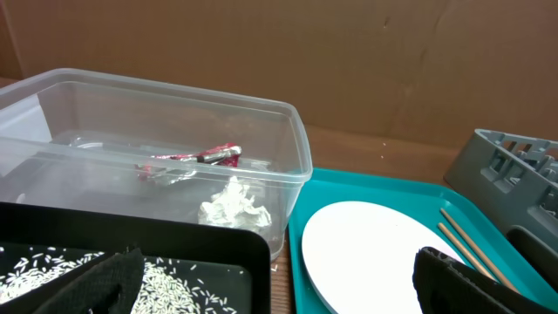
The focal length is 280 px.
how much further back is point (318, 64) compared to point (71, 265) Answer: about 31.8 cm
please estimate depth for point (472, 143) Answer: about 49.4 cm
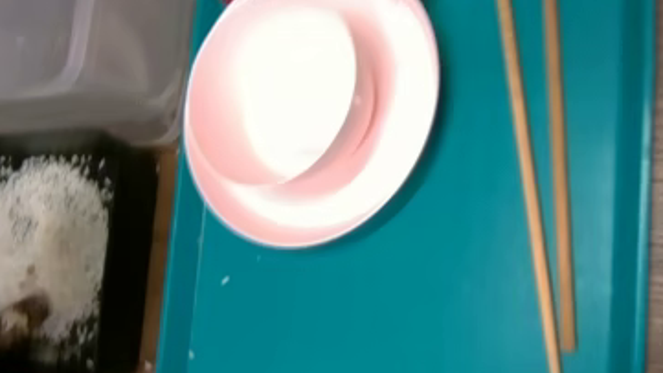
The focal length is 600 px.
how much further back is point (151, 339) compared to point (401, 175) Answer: about 10.4 cm
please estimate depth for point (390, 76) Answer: about 35.3 cm
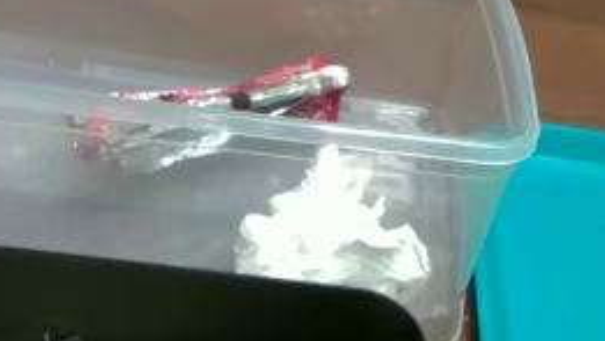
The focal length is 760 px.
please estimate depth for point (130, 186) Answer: about 27.2 cm
